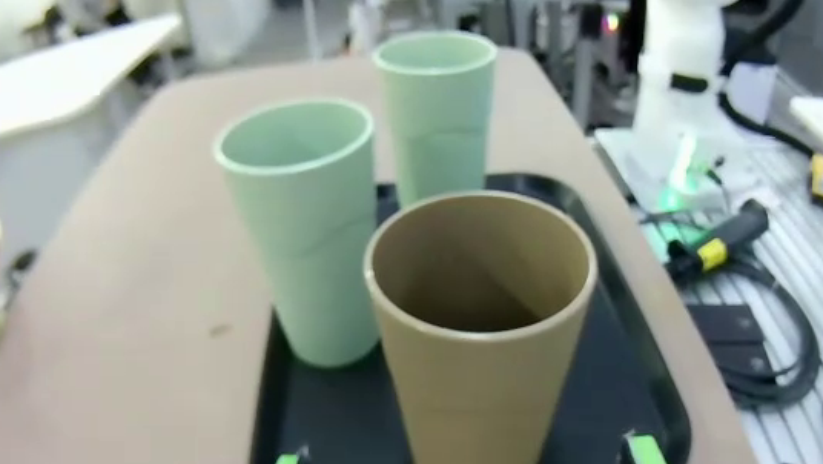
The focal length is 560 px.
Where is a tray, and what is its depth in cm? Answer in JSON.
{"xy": [338, 412], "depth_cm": 34.8}
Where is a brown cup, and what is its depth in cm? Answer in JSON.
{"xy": [482, 278], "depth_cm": 26.1}
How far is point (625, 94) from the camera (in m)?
2.65
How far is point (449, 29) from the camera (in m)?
1.99
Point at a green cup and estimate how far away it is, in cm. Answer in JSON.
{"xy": [301, 209], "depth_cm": 27.9}
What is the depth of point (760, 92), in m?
1.88
